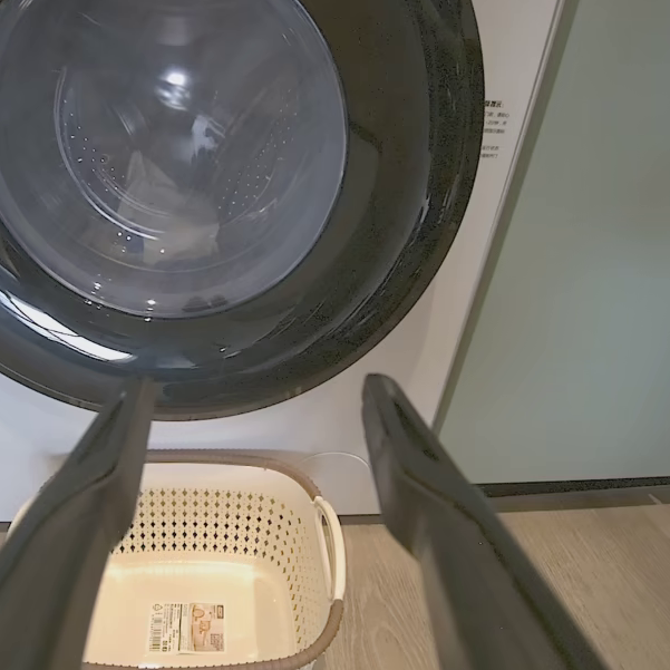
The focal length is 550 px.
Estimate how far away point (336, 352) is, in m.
0.498
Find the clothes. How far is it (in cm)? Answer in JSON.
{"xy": [155, 216], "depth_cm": 48.5}
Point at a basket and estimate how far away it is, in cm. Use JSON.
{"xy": [217, 523], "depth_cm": 64.6}
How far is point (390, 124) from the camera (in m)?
0.411
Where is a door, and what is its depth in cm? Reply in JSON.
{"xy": [417, 145], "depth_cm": 41.4}
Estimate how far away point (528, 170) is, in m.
0.469
